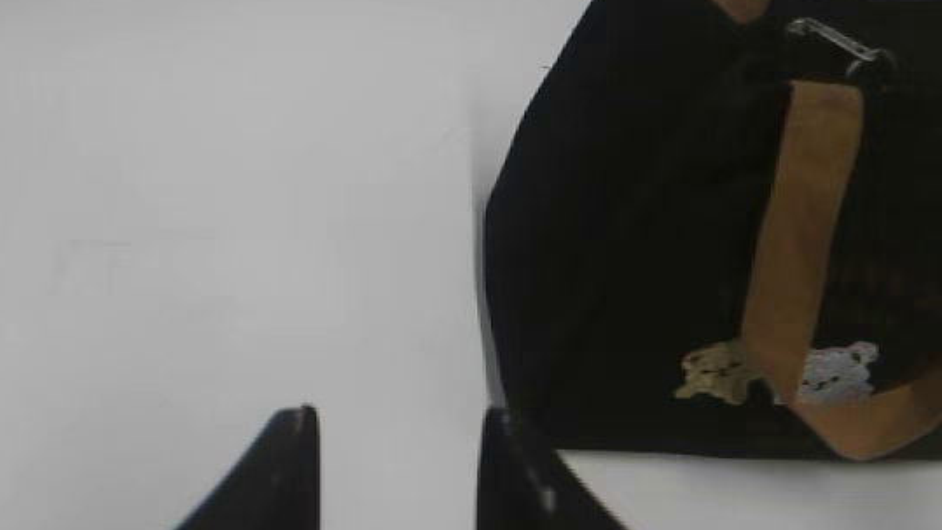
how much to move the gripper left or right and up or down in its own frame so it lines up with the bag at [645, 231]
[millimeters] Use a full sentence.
To center the bag at [645, 231] on the tool axis, the gripper moves 95 mm right and 38 mm down.

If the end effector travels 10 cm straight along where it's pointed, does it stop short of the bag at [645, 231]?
Yes

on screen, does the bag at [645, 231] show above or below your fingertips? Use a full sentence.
In the photo, the bag at [645, 231] is above the fingertips.

